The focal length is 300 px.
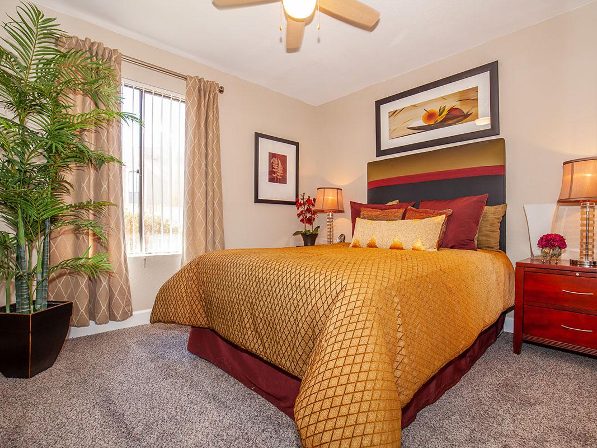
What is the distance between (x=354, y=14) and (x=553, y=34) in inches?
69.8

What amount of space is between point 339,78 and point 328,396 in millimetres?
3501

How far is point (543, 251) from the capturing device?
2077 mm

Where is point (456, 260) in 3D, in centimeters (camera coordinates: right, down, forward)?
(94, 21, 172)

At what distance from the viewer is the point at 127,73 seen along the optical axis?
111 inches

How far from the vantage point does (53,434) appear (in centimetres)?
132

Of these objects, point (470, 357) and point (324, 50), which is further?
point (324, 50)

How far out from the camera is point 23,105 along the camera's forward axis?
189cm

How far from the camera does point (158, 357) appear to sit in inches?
82.7

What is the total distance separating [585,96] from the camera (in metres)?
2.20

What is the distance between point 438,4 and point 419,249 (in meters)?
1.92

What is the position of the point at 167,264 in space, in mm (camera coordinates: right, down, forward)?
(-1315, 407, 3063)

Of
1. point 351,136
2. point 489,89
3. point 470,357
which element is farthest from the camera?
point 351,136

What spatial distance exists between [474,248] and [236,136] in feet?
8.96

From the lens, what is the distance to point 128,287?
2691mm

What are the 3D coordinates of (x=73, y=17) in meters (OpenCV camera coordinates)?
(-1.86, -1.71, 2.55)

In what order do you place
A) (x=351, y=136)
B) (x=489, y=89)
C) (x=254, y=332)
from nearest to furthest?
(x=254, y=332)
(x=489, y=89)
(x=351, y=136)

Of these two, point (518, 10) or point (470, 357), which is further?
point (518, 10)

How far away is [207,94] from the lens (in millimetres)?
3189

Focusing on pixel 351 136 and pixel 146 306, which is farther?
pixel 351 136

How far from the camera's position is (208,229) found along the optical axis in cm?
315

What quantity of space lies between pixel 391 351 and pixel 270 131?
131 inches

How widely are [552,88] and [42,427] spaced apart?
3.92 metres
